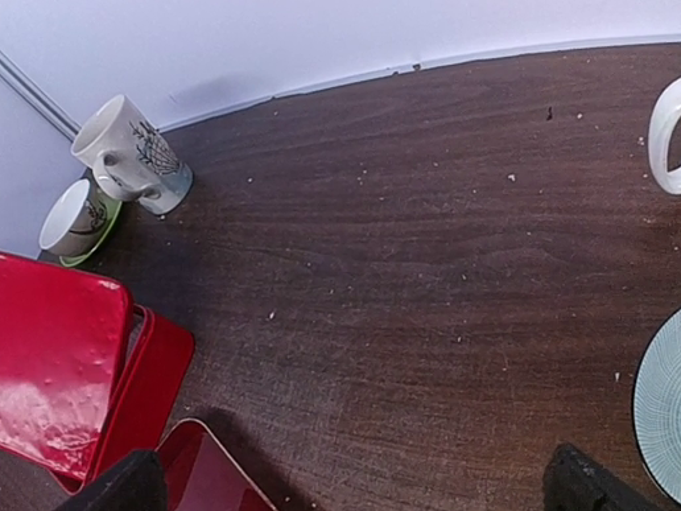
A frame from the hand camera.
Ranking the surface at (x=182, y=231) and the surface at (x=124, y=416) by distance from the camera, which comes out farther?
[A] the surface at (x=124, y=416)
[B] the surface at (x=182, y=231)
B
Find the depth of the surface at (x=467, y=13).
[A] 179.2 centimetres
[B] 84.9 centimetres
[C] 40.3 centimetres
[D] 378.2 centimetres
C
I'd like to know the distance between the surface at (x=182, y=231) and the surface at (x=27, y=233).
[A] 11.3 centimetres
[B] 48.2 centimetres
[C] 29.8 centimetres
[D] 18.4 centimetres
B
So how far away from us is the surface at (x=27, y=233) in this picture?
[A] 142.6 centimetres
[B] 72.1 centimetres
B
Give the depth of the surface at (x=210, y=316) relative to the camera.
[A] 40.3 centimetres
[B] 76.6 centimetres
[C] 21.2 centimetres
A
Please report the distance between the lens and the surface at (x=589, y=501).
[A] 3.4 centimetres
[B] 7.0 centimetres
B
